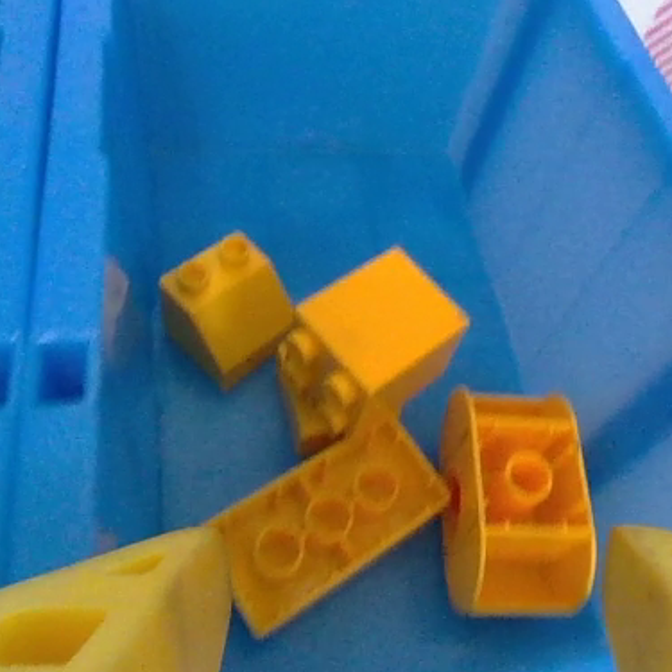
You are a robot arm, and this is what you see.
In photo terms, if a rope tied to the yellow brick located at (226, 307) is pulled leftwards, does the yellow brick located at (226, 307) move away from the centre or toward the centre?
=> away from the centre
The yellow brick located at (226, 307) lands on which side, left or right, if the image is flipped top-to-bottom?
=> left
